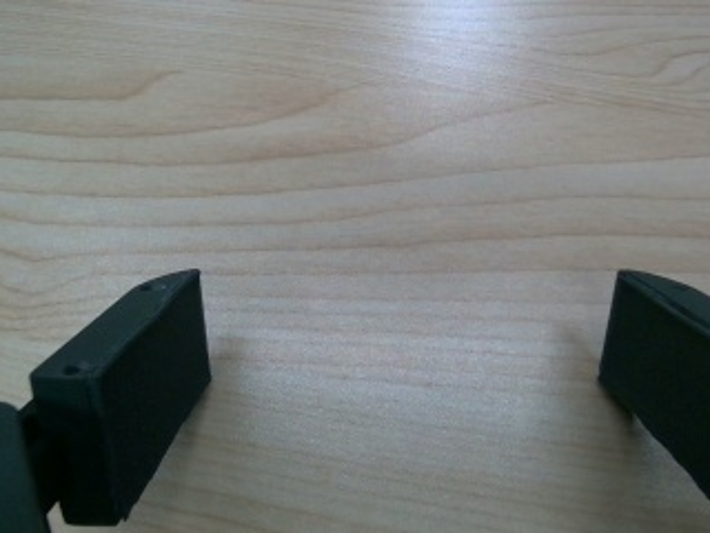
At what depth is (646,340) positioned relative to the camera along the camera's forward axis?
0.247 ft

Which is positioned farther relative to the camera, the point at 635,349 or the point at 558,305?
the point at 558,305

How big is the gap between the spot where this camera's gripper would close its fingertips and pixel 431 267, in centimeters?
0.9

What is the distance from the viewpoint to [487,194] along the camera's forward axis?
0.122 metres

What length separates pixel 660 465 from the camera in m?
0.092

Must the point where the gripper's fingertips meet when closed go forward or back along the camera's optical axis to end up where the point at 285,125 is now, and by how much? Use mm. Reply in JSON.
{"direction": "forward", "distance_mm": 23}

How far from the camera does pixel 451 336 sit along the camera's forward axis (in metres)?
0.105

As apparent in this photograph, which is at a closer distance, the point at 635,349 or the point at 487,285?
the point at 635,349

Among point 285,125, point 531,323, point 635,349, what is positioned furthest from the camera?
point 285,125

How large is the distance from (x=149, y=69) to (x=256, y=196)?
0.060 m

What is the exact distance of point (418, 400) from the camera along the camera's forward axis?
0.099 meters

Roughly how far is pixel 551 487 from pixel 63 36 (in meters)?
0.186

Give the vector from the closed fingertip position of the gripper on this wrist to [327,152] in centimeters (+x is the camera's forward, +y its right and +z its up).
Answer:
(1.8, -1.9, 3.7)

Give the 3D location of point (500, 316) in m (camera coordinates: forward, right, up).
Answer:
(0.107, 0.032, -0.011)

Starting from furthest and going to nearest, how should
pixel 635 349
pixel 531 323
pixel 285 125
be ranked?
1. pixel 285 125
2. pixel 531 323
3. pixel 635 349

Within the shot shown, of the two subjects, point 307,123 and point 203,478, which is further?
point 307,123

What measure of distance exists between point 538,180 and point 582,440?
0.211ft

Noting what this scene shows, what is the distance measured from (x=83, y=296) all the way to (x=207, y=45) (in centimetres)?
8.8

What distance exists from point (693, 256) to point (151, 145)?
141 mm

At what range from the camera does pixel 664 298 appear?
73 millimetres

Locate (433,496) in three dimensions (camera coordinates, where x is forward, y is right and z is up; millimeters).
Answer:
(90, 15, -43)

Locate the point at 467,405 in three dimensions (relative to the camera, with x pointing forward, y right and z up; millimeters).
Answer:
(98, 23, -28)

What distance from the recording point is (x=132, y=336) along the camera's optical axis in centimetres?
6.6

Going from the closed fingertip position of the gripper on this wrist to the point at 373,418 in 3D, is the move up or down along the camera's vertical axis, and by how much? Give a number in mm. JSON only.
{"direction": "down", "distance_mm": 24}

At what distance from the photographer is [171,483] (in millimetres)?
92

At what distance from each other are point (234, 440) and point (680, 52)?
169 millimetres

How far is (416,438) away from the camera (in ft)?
0.312
